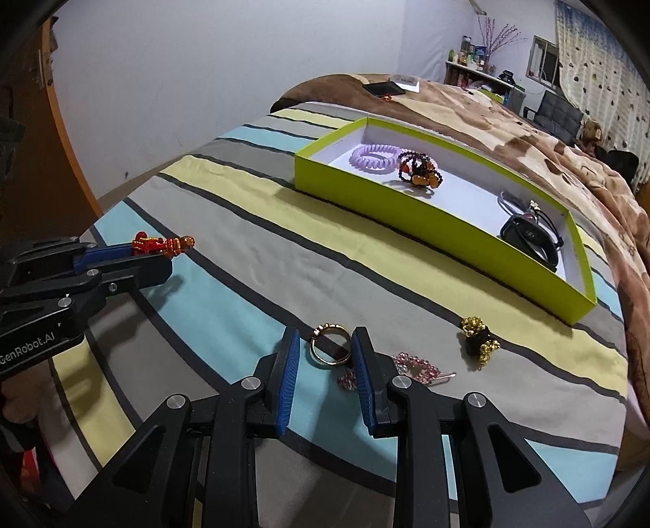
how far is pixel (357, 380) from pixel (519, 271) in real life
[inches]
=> About 5.4in
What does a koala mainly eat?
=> A koala mainly eats eucalyptus leaves.
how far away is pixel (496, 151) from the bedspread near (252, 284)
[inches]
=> About 27.3in
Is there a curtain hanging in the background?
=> Yes, a patterned curtain hangs at the back right of the room.
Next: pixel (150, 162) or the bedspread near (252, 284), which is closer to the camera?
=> The bedspread near (252, 284)
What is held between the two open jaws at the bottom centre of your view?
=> Nothing, they are open
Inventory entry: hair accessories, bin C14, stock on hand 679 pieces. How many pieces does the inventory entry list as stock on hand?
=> The entry lists 679 pieces in stock.
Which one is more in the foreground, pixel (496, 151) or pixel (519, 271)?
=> Pixel (519, 271)
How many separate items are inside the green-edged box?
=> Three items
